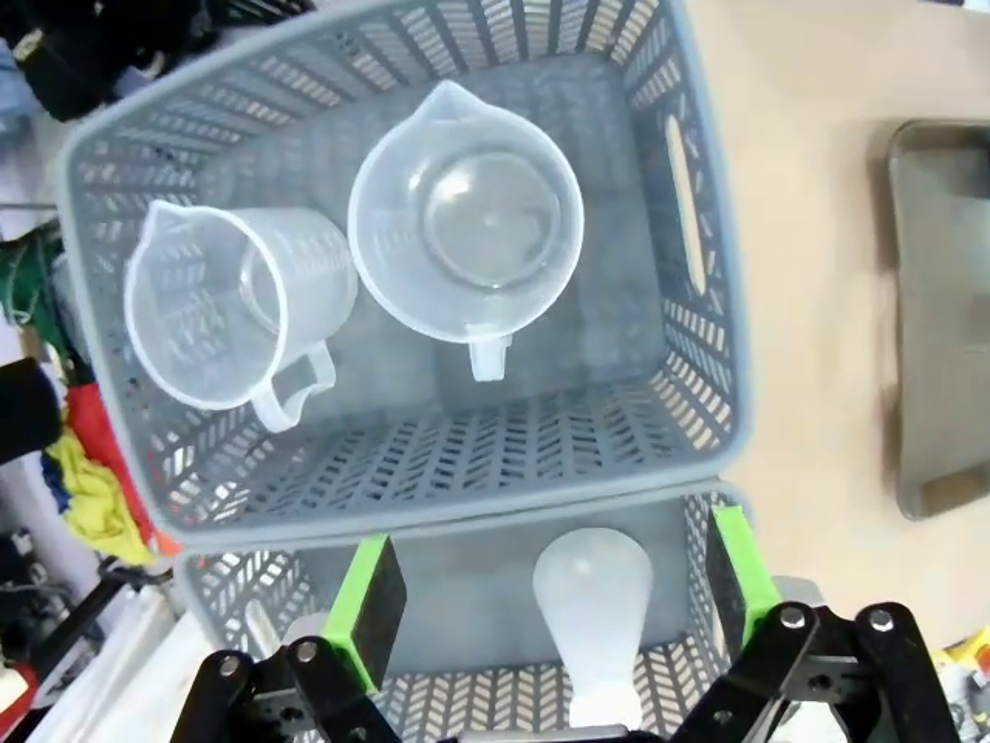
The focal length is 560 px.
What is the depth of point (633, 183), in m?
0.311
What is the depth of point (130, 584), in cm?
157.3
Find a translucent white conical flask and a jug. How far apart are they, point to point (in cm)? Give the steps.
Translucent white conical flask: at (593, 576), depth ~ 33.6 cm
Jug: at (466, 209), depth ~ 32.2 cm
Gap across the image ~ 23.8 cm
Depth gap = 33.6 - 32.2 = 1.4 cm
Distance = sqrt(gap across the image**2 + depth gap**2) = sqrt(23.8**2 + 1.4**2) = 23.8 cm
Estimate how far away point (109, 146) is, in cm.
22.3
